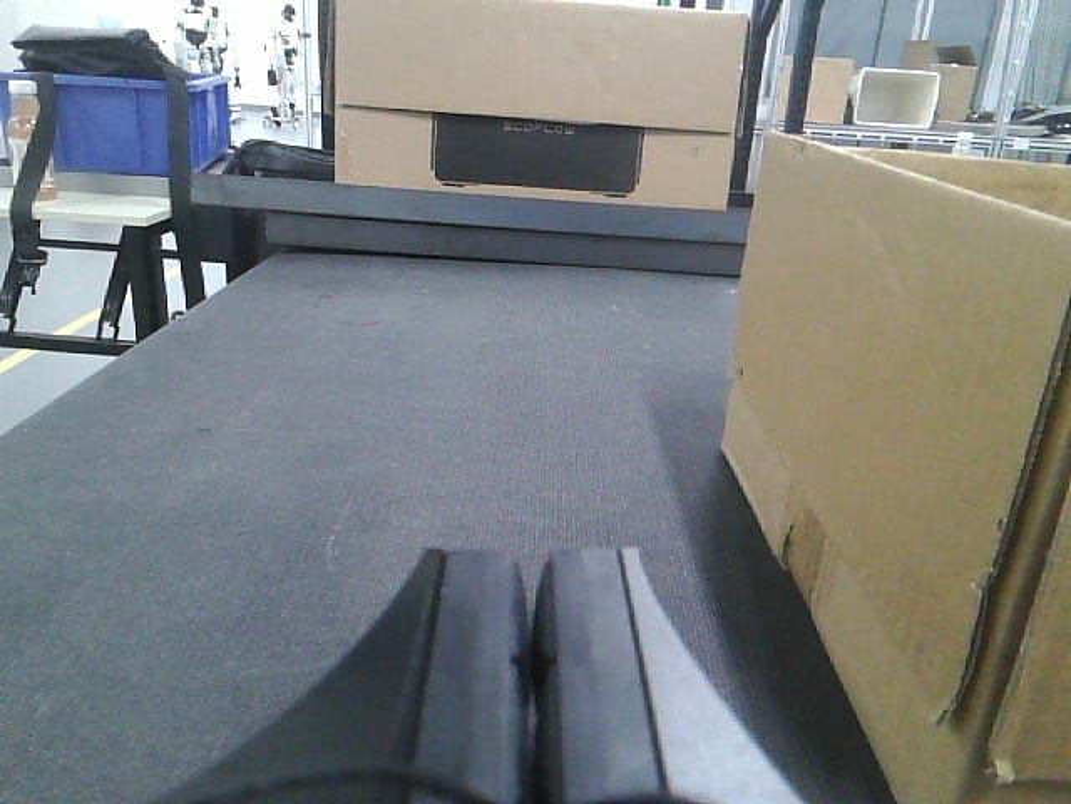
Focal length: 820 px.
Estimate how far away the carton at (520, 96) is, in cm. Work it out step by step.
True size ≈ 52.2 cm
Edges: (336, 84), (737, 112)
Size in the image = √((737 - 336)² + (112 - 84)²) = 402 px
Depth = focal length · true size / size in the image = 820 · 52.2 / 402 = 106.5 cm
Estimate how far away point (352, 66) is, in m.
1.077
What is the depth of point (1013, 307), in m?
0.220
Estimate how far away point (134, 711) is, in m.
0.306
